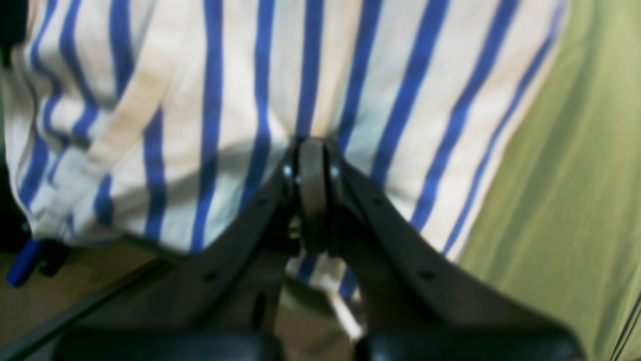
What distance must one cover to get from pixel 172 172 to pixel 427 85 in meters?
0.116

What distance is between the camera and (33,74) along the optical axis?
0.115 m

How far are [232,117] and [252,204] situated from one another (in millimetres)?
51

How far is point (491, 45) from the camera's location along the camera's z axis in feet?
0.376

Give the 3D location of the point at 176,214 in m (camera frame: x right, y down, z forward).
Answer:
(-0.067, 0.015, 0.126)

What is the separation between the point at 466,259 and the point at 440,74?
9.8 centimetres

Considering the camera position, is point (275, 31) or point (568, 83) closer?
point (275, 31)

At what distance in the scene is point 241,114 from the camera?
118 mm

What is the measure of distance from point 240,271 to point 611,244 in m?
0.205

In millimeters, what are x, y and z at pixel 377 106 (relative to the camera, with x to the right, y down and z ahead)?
(24, -32, 120)

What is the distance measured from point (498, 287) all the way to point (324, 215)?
12.0cm

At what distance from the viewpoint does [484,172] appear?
12.9 cm

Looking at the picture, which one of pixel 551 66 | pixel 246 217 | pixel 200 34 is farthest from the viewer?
pixel 551 66

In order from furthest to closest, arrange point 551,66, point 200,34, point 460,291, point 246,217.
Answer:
point 551,66, point 200,34, point 246,217, point 460,291

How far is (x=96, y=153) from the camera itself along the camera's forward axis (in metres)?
0.116

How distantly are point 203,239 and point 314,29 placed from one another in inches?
4.10

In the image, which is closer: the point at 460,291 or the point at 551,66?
the point at 460,291

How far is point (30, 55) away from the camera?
0.363ft

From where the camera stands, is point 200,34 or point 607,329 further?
point 607,329

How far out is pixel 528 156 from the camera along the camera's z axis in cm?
14.8

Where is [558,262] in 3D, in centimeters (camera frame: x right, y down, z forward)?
(13.2, 4.5, 15.1)

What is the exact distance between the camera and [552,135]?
0.486ft

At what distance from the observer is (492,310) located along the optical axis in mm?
50
